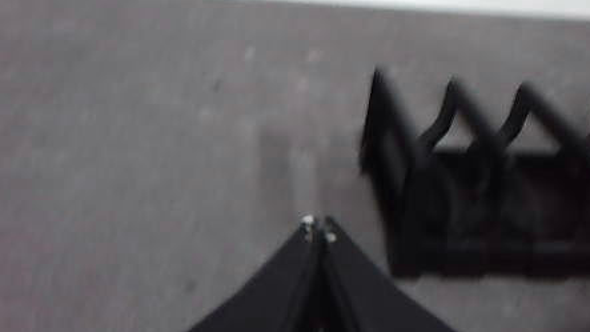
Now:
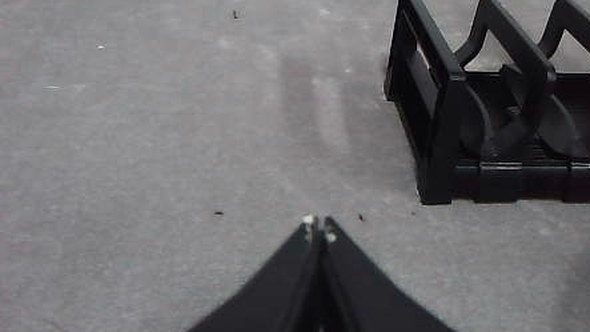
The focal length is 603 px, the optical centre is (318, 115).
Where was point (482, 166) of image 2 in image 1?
[449, 241]
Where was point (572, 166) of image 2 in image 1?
[534, 243]
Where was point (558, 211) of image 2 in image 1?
[522, 288]
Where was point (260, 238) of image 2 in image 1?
hidden
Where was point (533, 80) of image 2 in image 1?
[496, 161]
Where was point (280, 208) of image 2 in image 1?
hidden
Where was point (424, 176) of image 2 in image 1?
[393, 250]
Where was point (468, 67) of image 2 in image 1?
[437, 146]
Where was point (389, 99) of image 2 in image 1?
[363, 172]
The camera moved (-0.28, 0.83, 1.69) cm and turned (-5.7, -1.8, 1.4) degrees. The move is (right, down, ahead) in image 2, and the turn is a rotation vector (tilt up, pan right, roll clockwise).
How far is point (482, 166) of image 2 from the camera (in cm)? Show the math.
In image 1: (449, 241)
Lens distortion: small
With the camera's turn undone = (449, 241) rotated by (5.7, 1.8, -1.4) degrees = (469, 177)
Parallax in x = 469 − 482 = -13 px
Pixels from centre = 469 − 318 = 151 px
Depth = (focal length × move right − pixels from centre × move ahead) / parallax = (603 × (-0.28) − 151 × 1.69) / (-13) = (-168.84 − 255.19) / (-13) = -424.03 / (-13) = 32.6 cm
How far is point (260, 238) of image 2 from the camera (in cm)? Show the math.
In image 1: hidden, so can't triangulate
Depth by eye ≈ 29.4 cm
